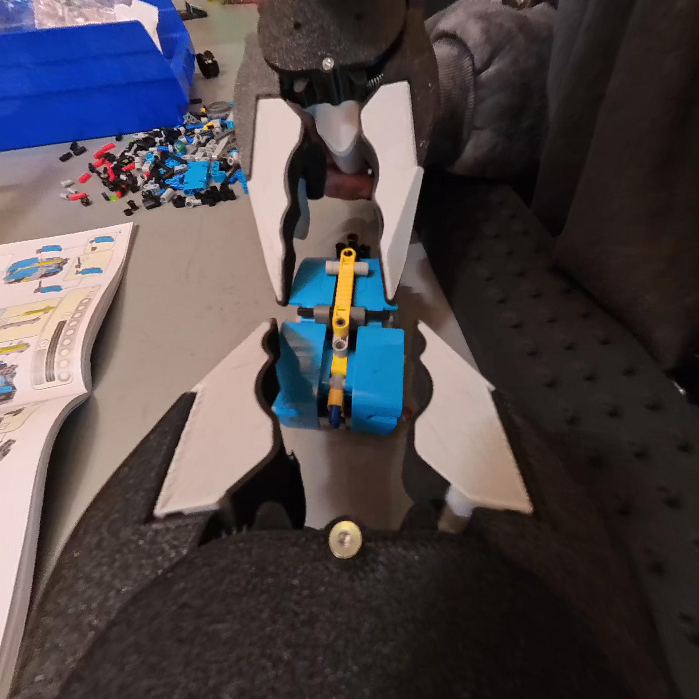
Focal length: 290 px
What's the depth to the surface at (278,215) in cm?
14.9 centimetres
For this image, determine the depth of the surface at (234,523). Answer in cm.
6.4 centimetres
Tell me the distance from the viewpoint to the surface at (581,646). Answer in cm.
4.0 centimetres
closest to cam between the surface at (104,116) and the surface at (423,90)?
the surface at (423,90)
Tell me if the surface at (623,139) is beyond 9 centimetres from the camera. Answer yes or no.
yes
